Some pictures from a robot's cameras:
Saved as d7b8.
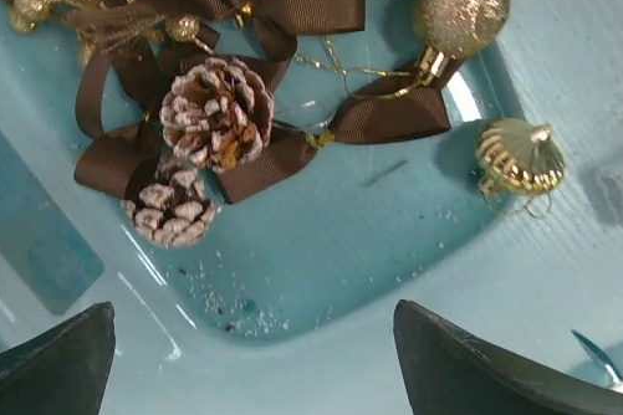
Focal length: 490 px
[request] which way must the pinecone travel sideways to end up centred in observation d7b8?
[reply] right
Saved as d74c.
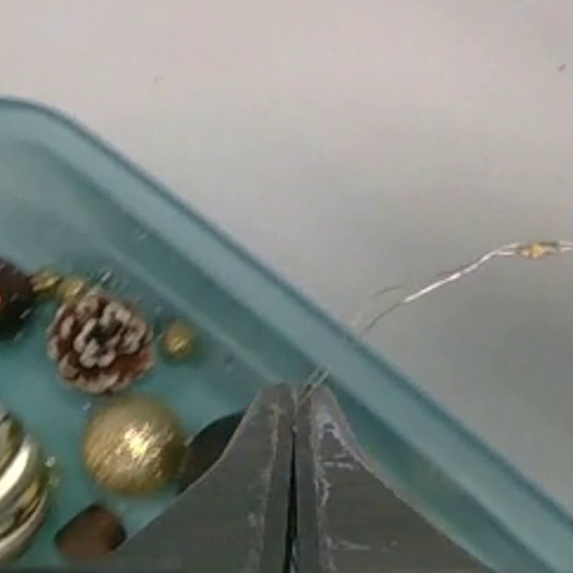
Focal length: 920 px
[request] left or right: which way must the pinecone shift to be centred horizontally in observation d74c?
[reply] right
